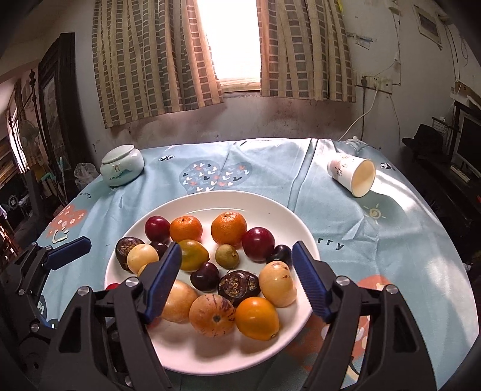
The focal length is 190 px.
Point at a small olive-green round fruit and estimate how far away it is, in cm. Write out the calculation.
Location: (227, 256)
Edge pixels: (214, 257), (239, 257)
Size in pixels = 239 - 214 = 25 px
Actual size ≈ 2.8 cm
Distance = focal length * actual size / size in pixels = 190 * 2.8 / 25 = 21.3 cm
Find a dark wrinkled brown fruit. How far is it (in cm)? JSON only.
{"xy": [238, 285], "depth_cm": 16.6}
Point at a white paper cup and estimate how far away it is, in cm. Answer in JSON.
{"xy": [351, 173], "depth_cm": 26.5}
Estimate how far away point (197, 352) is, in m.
0.123
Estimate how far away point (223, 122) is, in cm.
98.2
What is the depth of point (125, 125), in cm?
106.1
